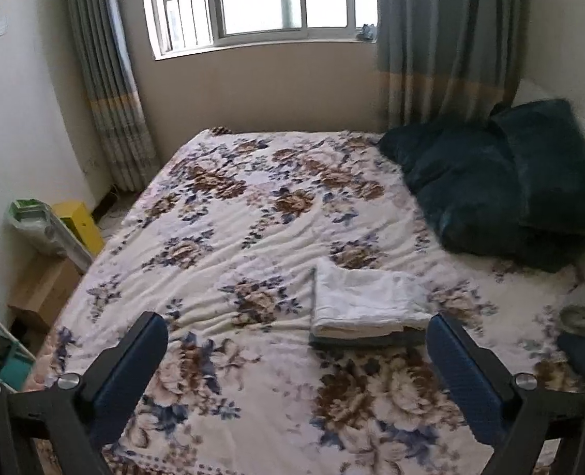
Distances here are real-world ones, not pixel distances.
**Question:** Please give distance of the spot at (342, 152) from the spot at (455, 215).
**Answer:** 0.708 metres

**Question:** The spot at (455, 215) is less than 0.4 metres from camera, true?
**Answer:** nope

**Question:** which is nearer, the spot at (198, 254) or the spot at (342, 152)
**Answer:** the spot at (198, 254)

**Question:** Where along the depth axis is the spot at (293, 206), counting from the camera?
**Answer:** 1.196 metres

**Question:** How much distance lies between the spot at (189, 210) and the spot at (494, 20), point to point?
**Answer:** 1.850 metres

